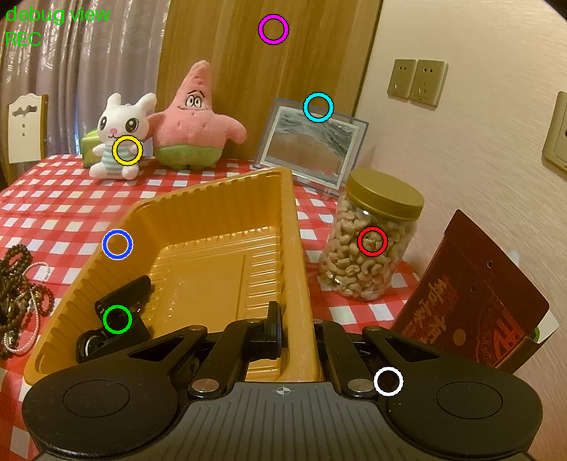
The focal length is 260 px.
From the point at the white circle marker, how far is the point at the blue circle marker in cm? 25.1
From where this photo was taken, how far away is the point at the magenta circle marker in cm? 45.2
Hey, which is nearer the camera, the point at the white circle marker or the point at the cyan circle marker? point at the white circle marker
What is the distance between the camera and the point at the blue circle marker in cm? 22.1
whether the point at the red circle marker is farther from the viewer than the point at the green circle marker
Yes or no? yes
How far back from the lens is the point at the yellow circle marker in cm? 42.5
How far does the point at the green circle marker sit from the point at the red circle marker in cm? 25.3
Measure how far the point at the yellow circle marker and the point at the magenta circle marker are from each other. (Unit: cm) 41.5
